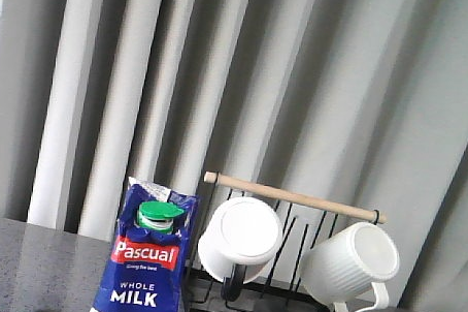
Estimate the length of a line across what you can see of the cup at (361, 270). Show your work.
True span ~ 11.9 cm
Endpoints: (313, 298), (396, 250)
Apparent span = sqrt((396 - 313)**2 + (298 - 250)**2) = 96 px
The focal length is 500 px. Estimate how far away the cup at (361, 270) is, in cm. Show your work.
Depth = focal length * true span / apparent span = 500 * 11.9 / 96 = 62.0 cm
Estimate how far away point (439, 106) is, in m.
0.787
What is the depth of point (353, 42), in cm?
75.2
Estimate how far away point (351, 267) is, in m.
0.612
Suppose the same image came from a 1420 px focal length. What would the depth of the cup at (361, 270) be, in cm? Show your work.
Depth = focal length * true span / apparent span = 1420 * 11.9 / 96 = 176.0 cm
